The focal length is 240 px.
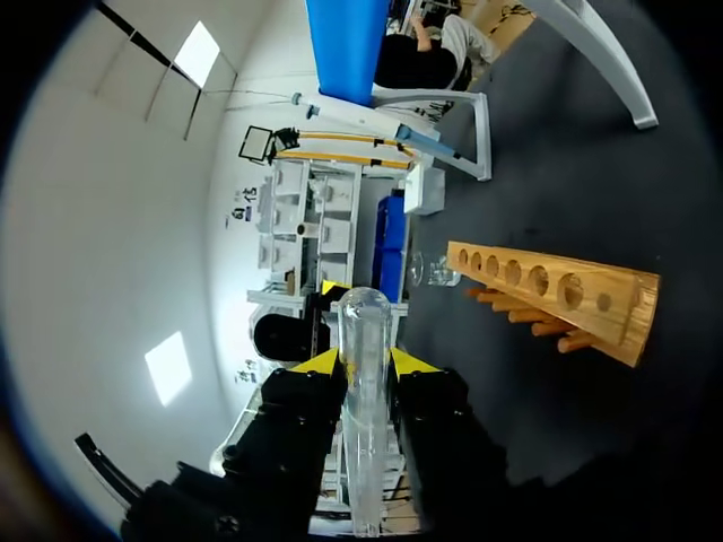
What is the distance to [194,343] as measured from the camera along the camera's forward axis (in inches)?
82.06

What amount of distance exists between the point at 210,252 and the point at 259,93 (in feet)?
6.419

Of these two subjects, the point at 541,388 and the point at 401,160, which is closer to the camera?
the point at 541,388

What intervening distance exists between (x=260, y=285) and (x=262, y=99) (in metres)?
2.140

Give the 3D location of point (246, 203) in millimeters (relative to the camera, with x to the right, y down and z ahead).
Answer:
(-1269, -636, 2259)

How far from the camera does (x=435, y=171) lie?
0.510 meters

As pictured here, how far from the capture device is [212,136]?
2005 millimetres

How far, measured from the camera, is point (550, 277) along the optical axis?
4.61 inches

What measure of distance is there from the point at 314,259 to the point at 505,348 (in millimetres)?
2137

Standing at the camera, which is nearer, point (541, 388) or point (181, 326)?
point (541, 388)

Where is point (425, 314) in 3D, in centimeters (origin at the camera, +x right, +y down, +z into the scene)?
(15.4, 13.3, 59.8)

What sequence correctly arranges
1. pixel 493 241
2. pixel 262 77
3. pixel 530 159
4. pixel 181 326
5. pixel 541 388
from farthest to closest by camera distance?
1. pixel 262 77
2. pixel 181 326
3. pixel 493 241
4. pixel 530 159
5. pixel 541 388

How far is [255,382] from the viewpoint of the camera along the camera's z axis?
2563 mm

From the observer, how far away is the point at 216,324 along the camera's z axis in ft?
7.933

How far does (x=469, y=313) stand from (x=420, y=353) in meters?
0.273

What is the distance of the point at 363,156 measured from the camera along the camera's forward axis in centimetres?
220.4

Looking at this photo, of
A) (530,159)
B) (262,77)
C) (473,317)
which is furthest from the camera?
(262,77)

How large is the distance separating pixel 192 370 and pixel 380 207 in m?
2.761

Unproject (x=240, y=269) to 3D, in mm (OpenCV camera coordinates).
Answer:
(-1377, 63, 2351)

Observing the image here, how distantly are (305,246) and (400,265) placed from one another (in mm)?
865

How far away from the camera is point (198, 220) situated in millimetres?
2098

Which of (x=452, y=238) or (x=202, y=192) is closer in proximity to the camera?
(x=452, y=238)

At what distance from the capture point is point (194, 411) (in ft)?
6.046
